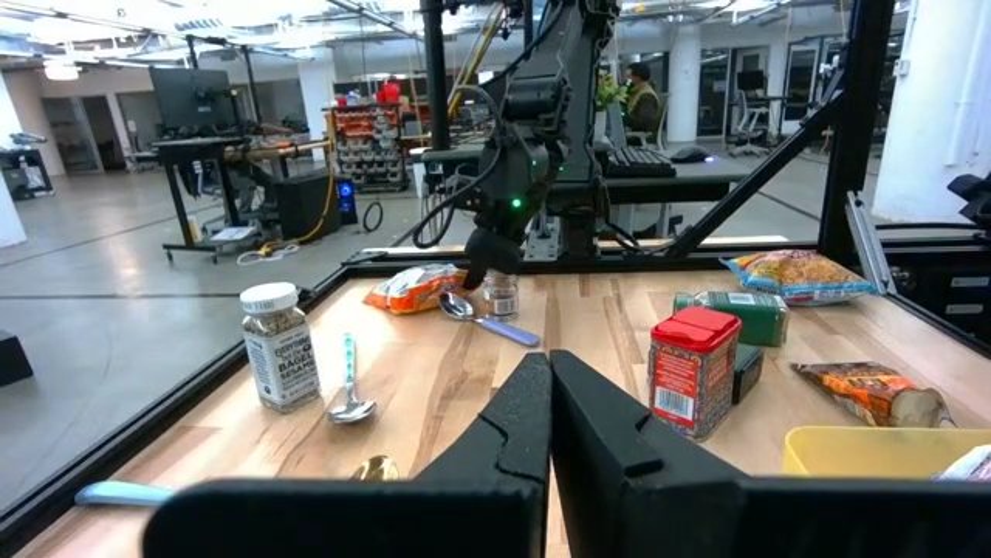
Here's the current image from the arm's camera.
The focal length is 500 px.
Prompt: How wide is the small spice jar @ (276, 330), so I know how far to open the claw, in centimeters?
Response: About 5.4 cm.

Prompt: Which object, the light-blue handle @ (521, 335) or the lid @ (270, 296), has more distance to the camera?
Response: The light-blue handle.

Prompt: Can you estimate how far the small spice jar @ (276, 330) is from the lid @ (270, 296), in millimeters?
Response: About 30 mm.

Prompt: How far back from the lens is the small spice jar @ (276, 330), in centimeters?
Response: About 42.7 cm.

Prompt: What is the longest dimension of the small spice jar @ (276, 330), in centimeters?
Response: About 11.5 cm.

